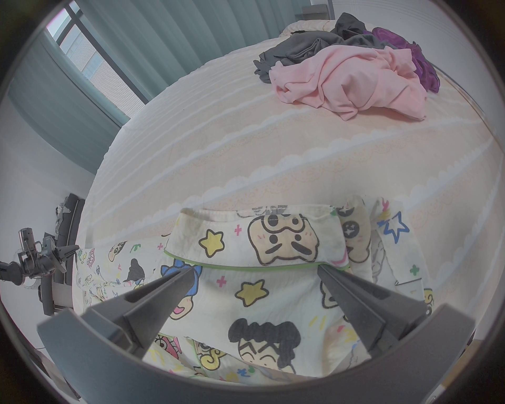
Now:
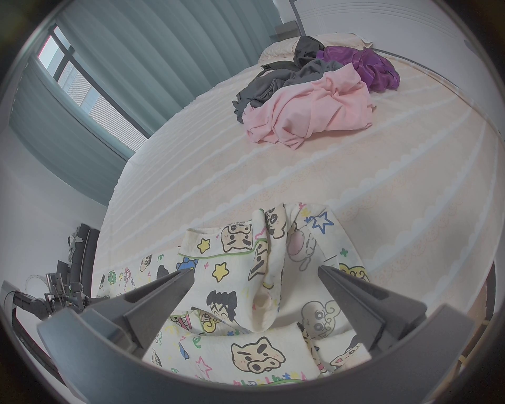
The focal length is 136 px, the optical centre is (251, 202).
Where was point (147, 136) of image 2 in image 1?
[146, 102]
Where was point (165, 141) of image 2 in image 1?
[164, 104]
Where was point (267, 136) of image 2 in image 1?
[307, 97]
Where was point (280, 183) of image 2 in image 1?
[332, 159]
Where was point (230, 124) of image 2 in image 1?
[249, 83]
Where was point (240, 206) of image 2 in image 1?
[268, 184]
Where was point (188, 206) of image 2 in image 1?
[183, 177]
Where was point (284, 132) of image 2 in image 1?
[339, 92]
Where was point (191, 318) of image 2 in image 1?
[181, 344]
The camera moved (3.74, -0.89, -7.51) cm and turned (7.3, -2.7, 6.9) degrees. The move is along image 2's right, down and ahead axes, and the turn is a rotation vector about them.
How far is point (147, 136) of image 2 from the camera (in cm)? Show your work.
In image 1: (146, 102)
Lens distortion: too large to triangulate
Estimated depth: about 123.0 cm
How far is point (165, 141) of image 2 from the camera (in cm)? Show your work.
In image 1: (164, 104)
Lens distortion: too large to triangulate
Estimated depth: about 60.6 cm
